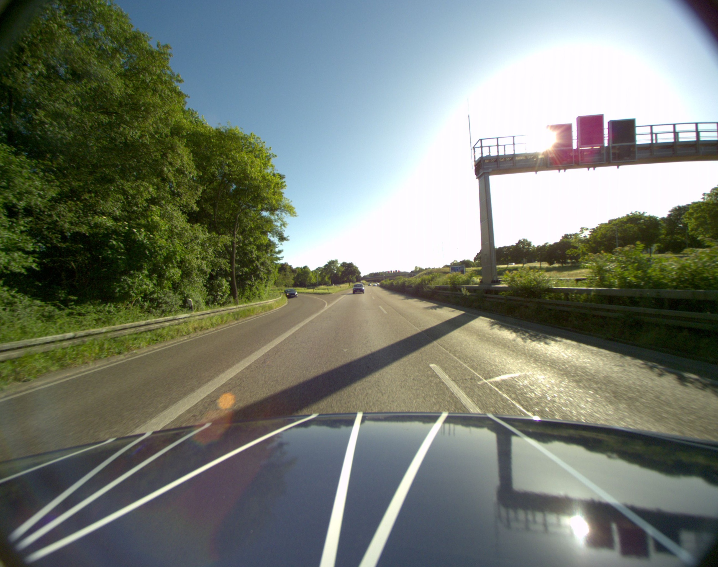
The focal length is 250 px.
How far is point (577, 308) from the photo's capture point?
7.30 meters

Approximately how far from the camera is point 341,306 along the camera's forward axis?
18.4 metres

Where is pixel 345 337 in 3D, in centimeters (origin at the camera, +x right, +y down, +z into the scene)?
(-47, 159, 777)

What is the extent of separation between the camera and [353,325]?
988 cm

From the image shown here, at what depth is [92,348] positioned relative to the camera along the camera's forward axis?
5.82m

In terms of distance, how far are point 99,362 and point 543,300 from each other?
13161 millimetres

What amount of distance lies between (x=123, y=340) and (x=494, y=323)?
38.1ft

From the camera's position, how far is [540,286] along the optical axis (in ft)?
28.8

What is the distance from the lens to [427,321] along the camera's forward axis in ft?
34.1

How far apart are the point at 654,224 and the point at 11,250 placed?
293ft

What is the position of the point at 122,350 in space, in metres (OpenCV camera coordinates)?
(-6.09, 1.64, 6.46)

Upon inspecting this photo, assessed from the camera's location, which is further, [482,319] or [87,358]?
[482,319]

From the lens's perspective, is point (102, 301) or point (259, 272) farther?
point (259, 272)

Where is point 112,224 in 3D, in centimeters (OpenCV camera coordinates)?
(-966, -241, 982)

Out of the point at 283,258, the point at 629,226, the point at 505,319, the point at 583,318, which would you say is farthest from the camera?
the point at 629,226

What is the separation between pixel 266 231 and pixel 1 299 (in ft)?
60.6

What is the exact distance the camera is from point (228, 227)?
20.5 meters

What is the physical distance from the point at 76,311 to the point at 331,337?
8.41 m

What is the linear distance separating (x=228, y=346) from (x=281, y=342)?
1.52m

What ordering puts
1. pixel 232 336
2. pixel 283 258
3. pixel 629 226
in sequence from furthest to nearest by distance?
pixel 629 226, pixel 283 258, pixel 232 336

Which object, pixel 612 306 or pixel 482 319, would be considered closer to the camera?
pixel 612 306

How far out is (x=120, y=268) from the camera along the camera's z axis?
9141mm

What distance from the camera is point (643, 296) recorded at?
227 inches
